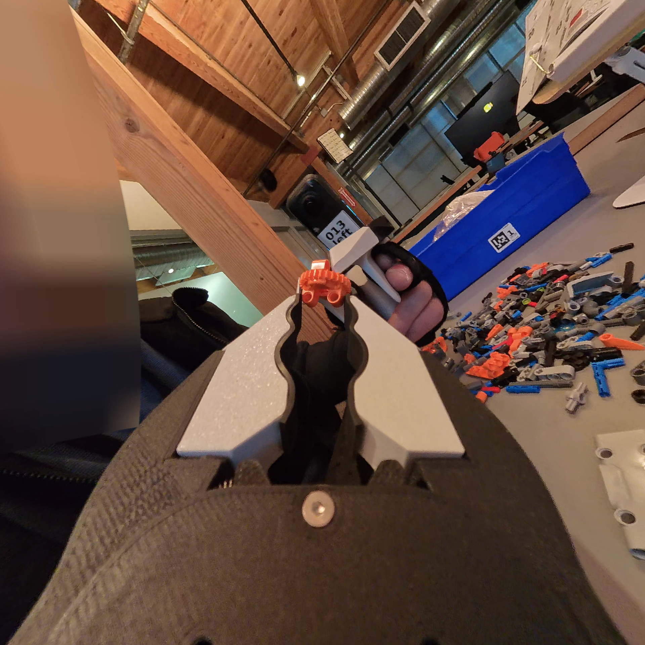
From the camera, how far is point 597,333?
20.6 centimetres

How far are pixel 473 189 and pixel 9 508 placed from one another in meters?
1.828

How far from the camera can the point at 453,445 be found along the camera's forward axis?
6.5 cm

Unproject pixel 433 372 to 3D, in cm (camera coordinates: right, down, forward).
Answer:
(3.5, 1.6, 8.5)

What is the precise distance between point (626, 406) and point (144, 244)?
342.9cm

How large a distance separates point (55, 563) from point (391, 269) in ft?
1.006

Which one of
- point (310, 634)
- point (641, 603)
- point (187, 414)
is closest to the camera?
point (310, 634)

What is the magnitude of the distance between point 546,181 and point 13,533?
69.1 centimetres

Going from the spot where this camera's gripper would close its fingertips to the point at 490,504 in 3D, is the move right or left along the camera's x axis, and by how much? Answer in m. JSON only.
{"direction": "right", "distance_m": 0.033}

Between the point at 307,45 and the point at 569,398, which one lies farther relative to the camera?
the point at 307,45

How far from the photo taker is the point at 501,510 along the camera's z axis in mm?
53

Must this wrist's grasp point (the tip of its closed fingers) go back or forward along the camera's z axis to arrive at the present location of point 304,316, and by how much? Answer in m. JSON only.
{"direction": "forward", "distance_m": 0.723}

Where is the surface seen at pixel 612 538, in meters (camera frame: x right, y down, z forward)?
(0.129, 0.096, 0.120)

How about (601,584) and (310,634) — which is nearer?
(310,634)

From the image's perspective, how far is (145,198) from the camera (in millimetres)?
2812

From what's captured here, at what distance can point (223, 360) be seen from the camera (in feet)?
0.290

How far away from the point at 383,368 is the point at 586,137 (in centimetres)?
93.0

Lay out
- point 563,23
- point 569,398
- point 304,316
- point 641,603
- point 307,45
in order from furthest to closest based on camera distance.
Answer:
point 307,45 > point 304,316 > point 563,23 > point 569,398 > point 641,603

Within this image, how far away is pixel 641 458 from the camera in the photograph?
12.9 cm

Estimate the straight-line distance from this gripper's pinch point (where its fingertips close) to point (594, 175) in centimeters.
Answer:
60.5

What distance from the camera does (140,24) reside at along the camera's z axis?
1702mm

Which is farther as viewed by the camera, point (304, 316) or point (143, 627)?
point (304, 316)

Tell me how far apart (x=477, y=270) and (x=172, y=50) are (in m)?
2.975

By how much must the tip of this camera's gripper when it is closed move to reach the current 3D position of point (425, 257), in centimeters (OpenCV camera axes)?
(17.6, -9.7, 31.2)

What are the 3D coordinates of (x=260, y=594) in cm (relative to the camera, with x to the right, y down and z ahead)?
(-0.9, 4.0, 4.0)

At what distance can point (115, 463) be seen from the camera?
0.060 m

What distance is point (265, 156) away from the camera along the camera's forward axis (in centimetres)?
485.8
